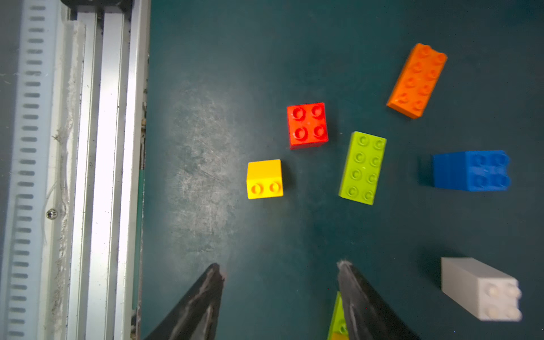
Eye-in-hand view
Operator: If the yellow brick at 265,183 should be pushed away from the blue brick at 469,170, do the fingers go on its left or right side in the camera image?
Robot: right
Operator: From the camera's viewpoint, on which side of the yellow brick at 265,183 is the lime green brick at 367,145 located: left or right?
Robot: right
Operator: Trimming a strip off just one side edge, which side, left or right, would you crop to cut out the blue brick at 469,170 but keep the lime green brick at 367,145?
Robot: right
